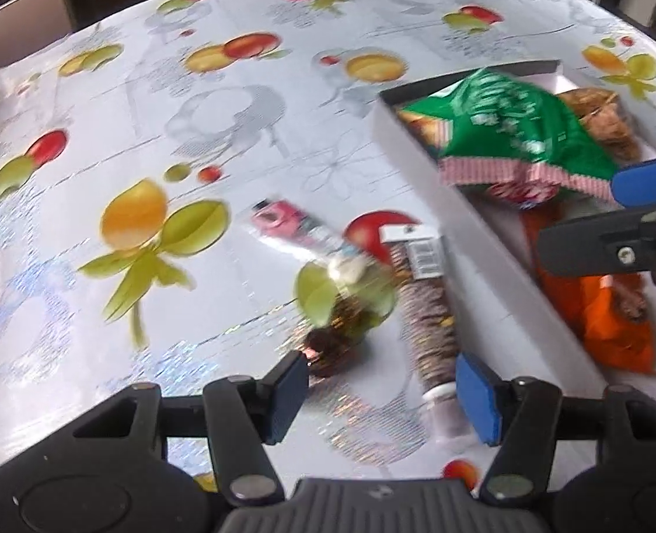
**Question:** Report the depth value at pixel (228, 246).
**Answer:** 0.260 meters.

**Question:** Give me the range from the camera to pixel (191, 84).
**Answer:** 0.368 meters.

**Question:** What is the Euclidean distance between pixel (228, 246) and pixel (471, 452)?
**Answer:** 0.178 meters.

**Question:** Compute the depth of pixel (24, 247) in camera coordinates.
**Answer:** 0.268 meters.

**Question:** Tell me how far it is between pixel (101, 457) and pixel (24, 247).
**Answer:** 0.281 meters.

